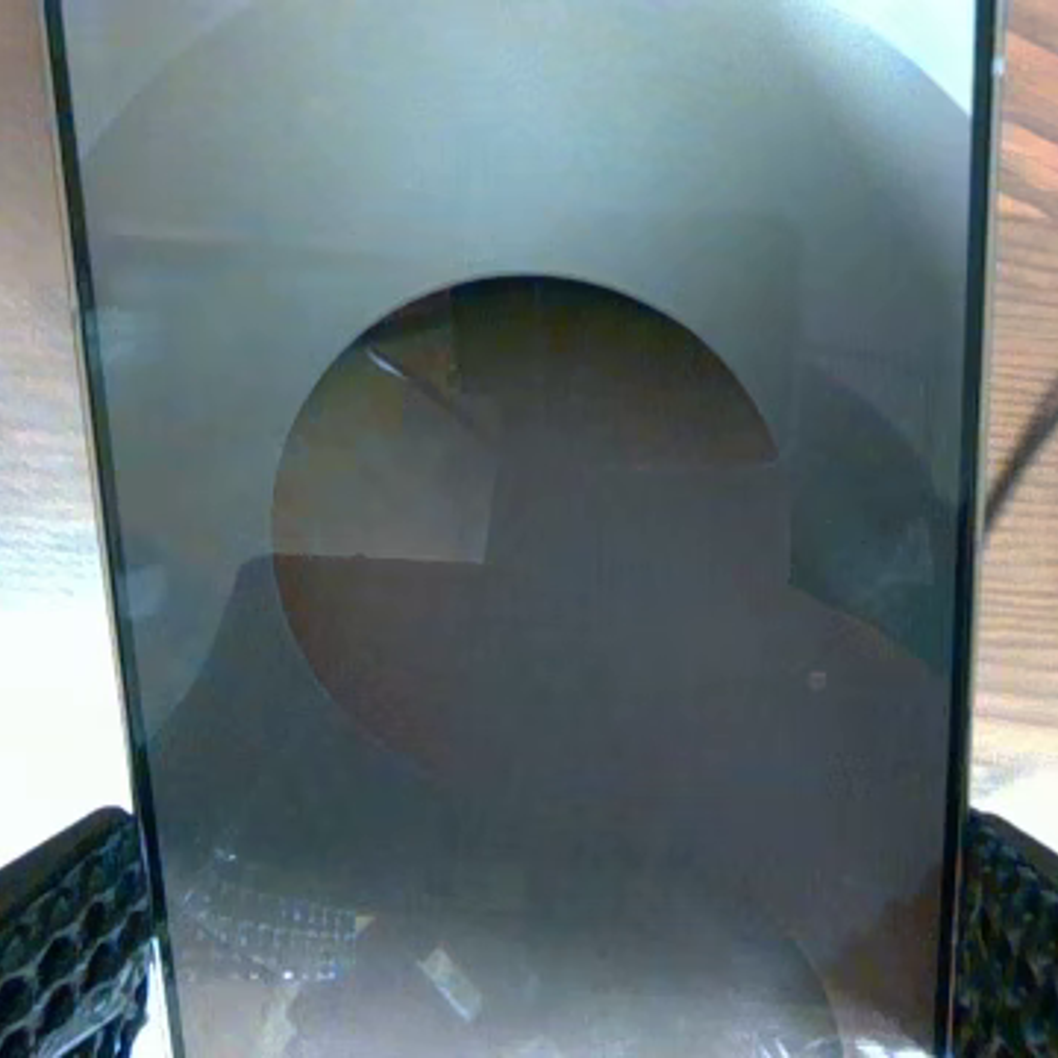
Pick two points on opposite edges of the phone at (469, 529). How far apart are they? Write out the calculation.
Real span: about 7.5 cm
Endpoints: (107, 529), (977, 529)
Span in the image = 977 - 107 = 870 px
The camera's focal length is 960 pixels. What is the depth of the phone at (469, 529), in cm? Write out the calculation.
Distance from the camera = focal length * real span / span in the image = 960 * 7.5 / 870 = 8.3 cm
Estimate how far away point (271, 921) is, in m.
0.088
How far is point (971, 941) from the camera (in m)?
0.092
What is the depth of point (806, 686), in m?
0.083
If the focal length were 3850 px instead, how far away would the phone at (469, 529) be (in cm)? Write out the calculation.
Distance from the camera = focal length * real span / span in the image = 3850 * 7.5 / 870 = 33.2 cm
